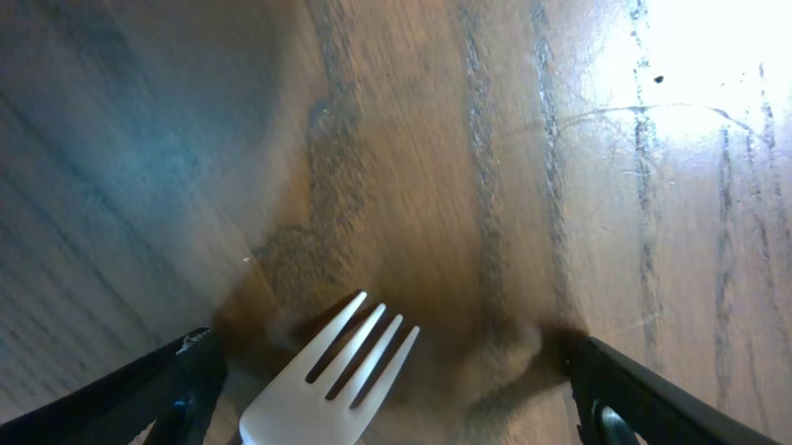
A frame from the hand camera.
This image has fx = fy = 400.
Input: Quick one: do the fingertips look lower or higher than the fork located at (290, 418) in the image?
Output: Higher
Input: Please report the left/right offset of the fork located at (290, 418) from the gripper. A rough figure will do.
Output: Left by 2 cm
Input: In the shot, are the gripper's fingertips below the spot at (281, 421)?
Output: No
